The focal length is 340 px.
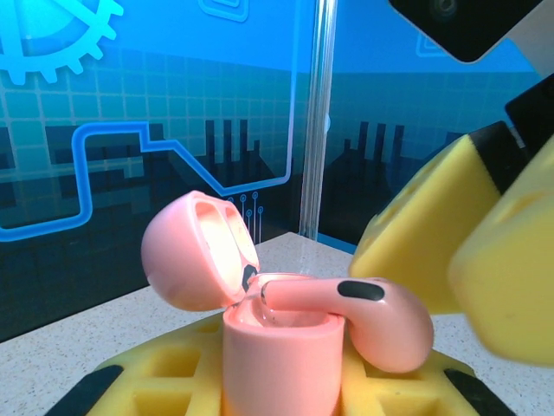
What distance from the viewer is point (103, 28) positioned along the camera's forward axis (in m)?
0.48

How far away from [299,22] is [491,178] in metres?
0.77

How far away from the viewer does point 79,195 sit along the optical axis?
19.79 inches

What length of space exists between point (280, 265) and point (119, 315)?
0.32 metres

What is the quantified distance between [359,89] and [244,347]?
0.80 meters

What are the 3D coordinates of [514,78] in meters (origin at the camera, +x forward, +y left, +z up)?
(0.575, -0.410, 0.223)

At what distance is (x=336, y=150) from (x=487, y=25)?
29.79 inches

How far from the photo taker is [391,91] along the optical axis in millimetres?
723

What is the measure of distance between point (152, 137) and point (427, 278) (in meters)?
0.56

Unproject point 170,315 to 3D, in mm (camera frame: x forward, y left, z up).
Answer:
(543, 171, -174)

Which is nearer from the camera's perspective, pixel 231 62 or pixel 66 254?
pixel 66 254

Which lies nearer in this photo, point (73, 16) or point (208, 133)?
point (73, 16)

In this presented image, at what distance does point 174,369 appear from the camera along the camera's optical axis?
67mm

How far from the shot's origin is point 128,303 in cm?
56.6

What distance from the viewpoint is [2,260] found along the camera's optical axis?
449 mm

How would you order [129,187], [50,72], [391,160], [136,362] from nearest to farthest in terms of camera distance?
[136,362], [50,72], [129,187], [391,160]

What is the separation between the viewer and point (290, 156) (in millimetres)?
838

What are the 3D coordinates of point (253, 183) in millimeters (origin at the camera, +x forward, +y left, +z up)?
(766, 54, 55)

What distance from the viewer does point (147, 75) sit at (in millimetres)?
537

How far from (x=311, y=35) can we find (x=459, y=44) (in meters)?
0.77

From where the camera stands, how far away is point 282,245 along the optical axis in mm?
817

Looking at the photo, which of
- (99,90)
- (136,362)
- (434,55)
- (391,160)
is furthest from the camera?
(391,160)

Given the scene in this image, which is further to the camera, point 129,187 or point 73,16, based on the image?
point 129,187
